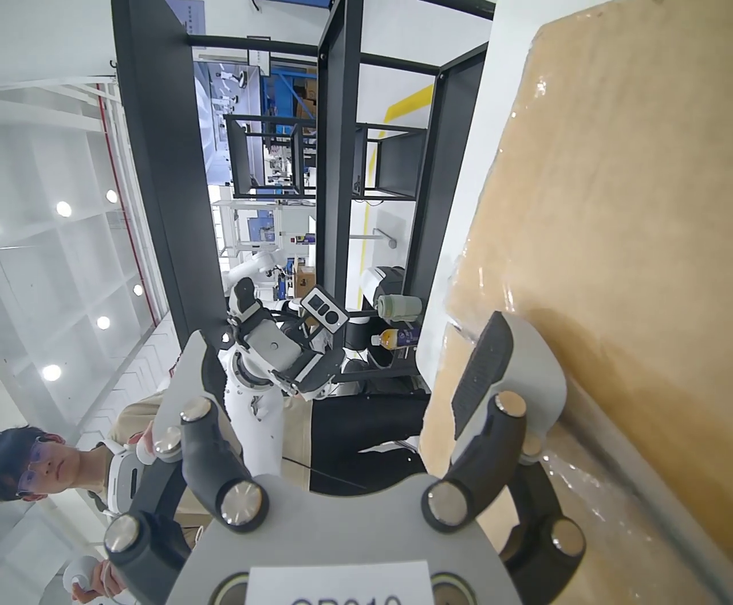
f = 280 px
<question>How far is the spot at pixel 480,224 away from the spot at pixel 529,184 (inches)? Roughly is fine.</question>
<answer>They're about 1 inch apart.</answer>
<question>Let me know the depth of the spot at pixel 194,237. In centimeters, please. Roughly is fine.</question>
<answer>Somewhere near 59 centimeters.</answer>
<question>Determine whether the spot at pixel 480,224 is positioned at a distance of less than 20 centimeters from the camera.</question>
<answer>Yes</answer>
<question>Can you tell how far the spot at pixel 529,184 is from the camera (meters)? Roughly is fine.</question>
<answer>0.10 meters, roughly.</answer>
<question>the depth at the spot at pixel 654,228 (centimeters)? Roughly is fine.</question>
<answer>Estimated at 6 centimeters.</answer>
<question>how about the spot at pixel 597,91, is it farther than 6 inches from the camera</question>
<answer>No</answer>
